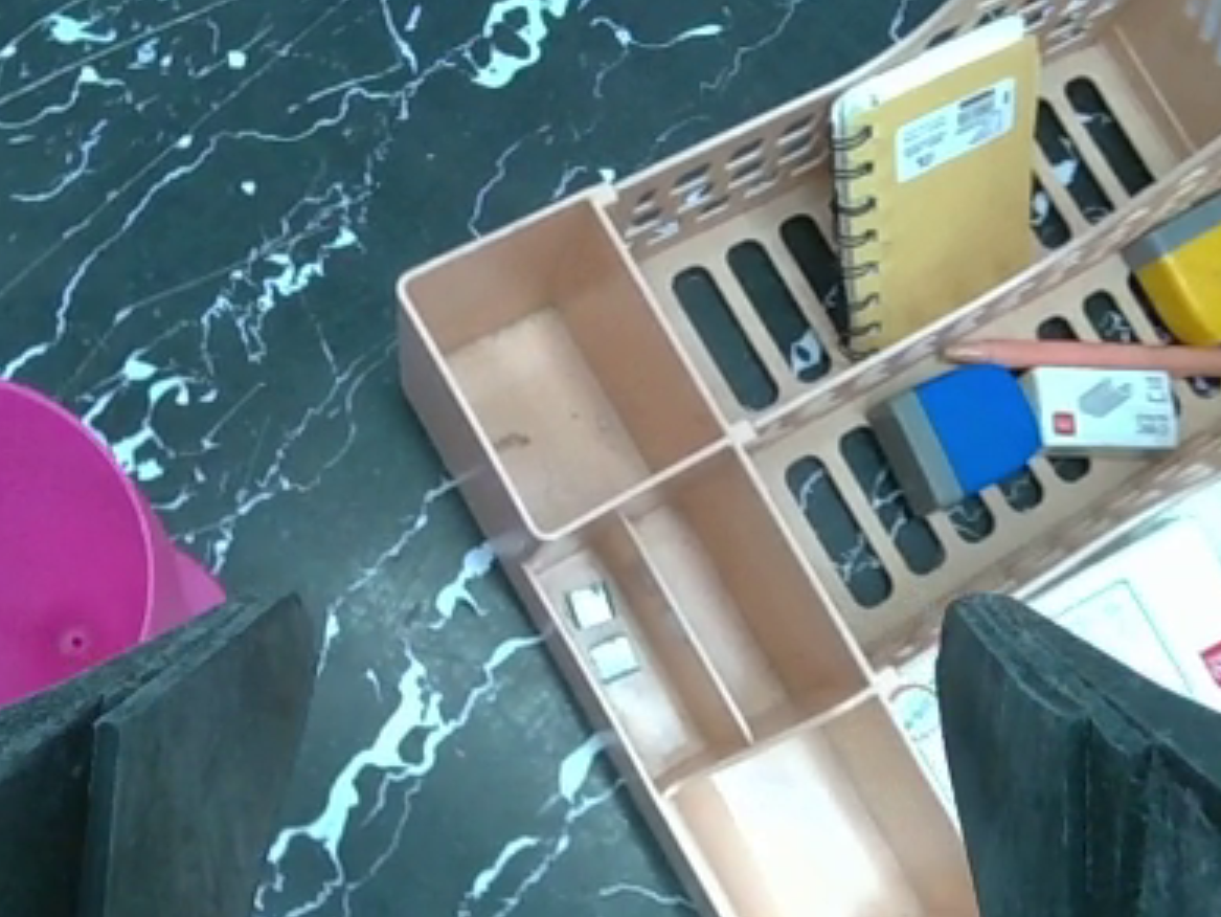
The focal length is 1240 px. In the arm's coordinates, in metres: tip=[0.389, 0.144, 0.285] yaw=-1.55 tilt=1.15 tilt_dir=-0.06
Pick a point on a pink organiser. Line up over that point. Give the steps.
Pink organiser: pixel (619, 384)
Where the gripper would land: (487, 739)
Gap right in the image ≈ 0.038 m
Gap up in the image ≈ 0.114 m
Image right, in the arm's axes = (cos(yaw), sin(yaw)) = (cos(-1.55), sin(-1.55)) = (0.021, -1.000)
Image up, in the arm's axes = (-sin(yaw), cos(yaw)) = (1.000, 0.021)
Move = gap right * image right + gap up * image up = 0.038 * (0.021, -1.000) + 0.114 * (1.000, 0.021) = (0.115, -0.036) m
Goal = tip + move = (0.389, 0.144) + (0.115, -0.036) = (0.504, 0.108) m
Distance to move = sqrt(0.115^2 + (-0.036)^2) = 0.121 m
Already lined up (within 0.02 m)? 0.121 >= 0.02, so no
